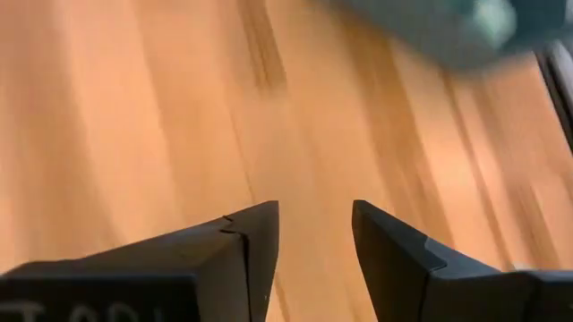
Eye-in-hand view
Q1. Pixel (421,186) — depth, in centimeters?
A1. 21.4 centimeters.

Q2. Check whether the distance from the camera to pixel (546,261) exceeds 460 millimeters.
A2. No.

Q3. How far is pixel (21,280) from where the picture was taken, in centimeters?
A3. 3.5 centimeters.

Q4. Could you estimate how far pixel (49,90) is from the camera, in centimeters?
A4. 17.8 centimeters.

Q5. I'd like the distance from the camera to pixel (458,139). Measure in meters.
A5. 0.228 meters.

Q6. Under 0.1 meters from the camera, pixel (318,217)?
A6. No.

